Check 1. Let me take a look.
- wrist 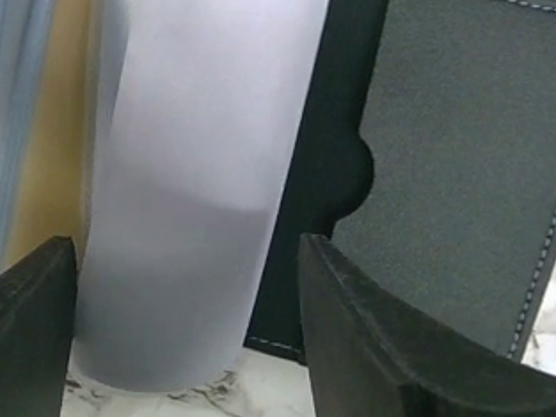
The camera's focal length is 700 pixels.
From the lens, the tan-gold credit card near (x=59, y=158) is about 0.15 meters away.
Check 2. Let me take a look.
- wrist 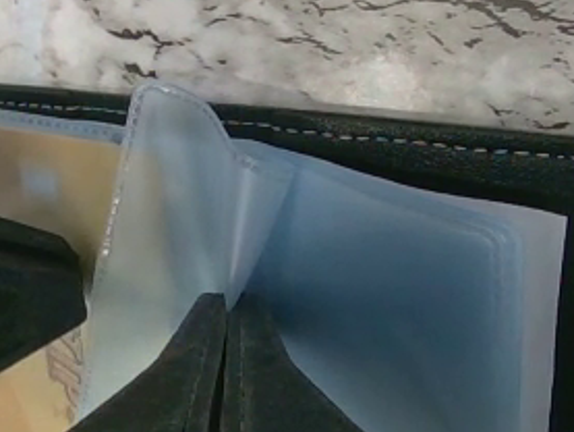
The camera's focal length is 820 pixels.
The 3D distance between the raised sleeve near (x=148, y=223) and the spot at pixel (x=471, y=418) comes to 0.06 meters.
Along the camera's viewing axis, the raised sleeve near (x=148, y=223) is 0.15 meters out.
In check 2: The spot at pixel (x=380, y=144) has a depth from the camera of 0.12 meters.
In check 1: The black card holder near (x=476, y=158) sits 0.18 meters from the camera.
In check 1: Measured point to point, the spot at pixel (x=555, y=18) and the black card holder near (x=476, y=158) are 0.04 meters apart.
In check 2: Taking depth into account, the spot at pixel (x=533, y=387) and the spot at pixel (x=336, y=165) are 0.04 meters apart.
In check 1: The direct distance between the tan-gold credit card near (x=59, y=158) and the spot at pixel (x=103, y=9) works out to 0.03 meters.
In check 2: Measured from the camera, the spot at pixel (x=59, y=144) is 0.15 meters away.
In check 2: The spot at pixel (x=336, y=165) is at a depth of 0.13 meters.
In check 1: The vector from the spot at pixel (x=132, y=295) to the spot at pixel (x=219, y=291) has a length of 0.02 meters.
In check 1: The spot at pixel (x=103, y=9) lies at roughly 0.14 meters from the camera.
